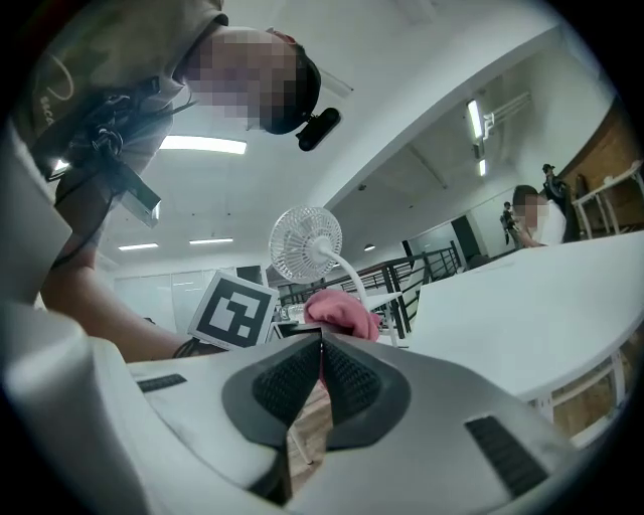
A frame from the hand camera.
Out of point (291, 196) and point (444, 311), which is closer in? Point (444, 311)
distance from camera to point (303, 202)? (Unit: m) 2.82 meters
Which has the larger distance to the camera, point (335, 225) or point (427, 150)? Point (427, 150)
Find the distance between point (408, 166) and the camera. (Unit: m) 3.33 meters
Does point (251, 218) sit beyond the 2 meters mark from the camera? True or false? True
